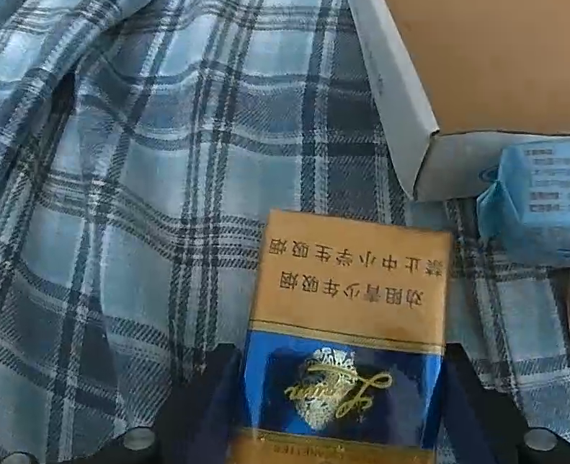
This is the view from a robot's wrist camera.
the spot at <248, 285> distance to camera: 0.133 meters.
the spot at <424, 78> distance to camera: 0.154 meters.
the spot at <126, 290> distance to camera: 0.122 meters.
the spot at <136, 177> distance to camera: 0.145 meters.
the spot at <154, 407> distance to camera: 0.111 meters.
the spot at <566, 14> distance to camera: 0.166 meters.
